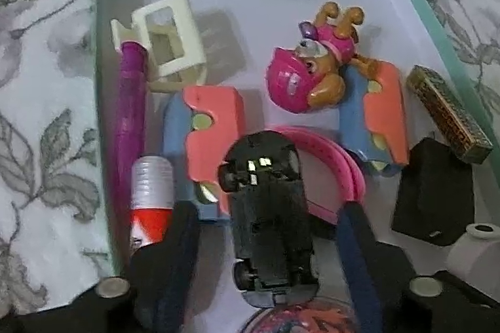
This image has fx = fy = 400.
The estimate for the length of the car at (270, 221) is 7 cm.
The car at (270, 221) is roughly 3 cm across.
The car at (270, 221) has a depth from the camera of 16 cm.
